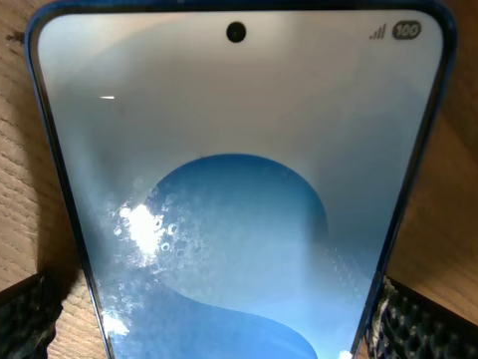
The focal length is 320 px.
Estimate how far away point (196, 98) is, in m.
0.066
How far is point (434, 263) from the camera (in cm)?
9.0
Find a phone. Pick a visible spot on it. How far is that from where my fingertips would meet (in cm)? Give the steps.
Where the fingertips would meet: pixel (208, 294), depth ≈ 9.5 cm
Phone: pixel (239, 115), depth ≈ 6.7 cm
Forward = object depth − fingertip depth = 6.7 − 9.5 = -2.8 cm
Right of the fingertips ≈ 0.7 cm
Down from the fingertips ≈ -4.7 cm
Straight-line distance = √(forward² + right² + down²) = √((-2.8)² + 0.7² + (-4.7)²) = 5.5 cm
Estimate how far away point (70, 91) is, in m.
0.066
